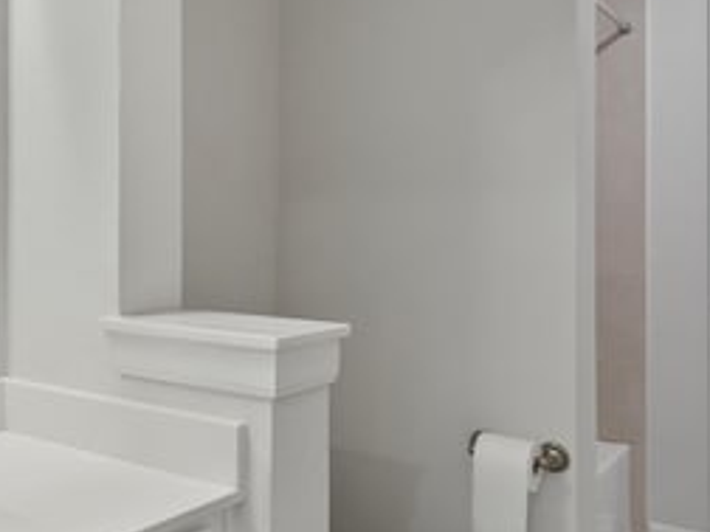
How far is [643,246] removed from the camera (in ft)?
12.2

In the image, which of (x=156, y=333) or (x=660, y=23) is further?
(x=660, y=23)

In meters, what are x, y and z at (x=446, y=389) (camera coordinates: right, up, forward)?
(0.21, -0.31, 2.29)

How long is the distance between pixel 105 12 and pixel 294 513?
0.91 metres

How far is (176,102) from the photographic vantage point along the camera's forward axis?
5.08 ft

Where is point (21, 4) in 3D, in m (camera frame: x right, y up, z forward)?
(-0.64, 0.51, 1.54)

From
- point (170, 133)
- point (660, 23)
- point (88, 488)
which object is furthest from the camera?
point (660, 23)

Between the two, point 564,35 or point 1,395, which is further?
point 564,35

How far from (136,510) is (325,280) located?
129 centimetres

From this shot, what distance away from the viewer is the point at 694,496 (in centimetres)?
370

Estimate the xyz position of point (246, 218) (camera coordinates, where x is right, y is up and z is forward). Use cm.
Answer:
(-31, 13, 237)

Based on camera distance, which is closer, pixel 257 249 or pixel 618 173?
pixel 257 249

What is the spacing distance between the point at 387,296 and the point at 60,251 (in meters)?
1.05

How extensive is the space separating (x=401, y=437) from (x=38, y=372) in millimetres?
1095

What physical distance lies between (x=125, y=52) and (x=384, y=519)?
4.89 ft

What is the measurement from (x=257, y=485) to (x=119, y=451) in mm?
278

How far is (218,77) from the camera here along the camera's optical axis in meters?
2.23

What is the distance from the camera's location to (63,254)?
1.51m

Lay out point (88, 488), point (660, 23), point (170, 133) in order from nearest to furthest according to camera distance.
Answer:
point (88, 488) < point (170, 133) < point (660, 23)

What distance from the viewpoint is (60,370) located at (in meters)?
1.53

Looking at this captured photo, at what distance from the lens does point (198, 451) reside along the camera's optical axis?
135 centimetres

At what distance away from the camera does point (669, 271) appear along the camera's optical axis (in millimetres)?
3697

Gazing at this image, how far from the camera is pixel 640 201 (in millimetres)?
3719
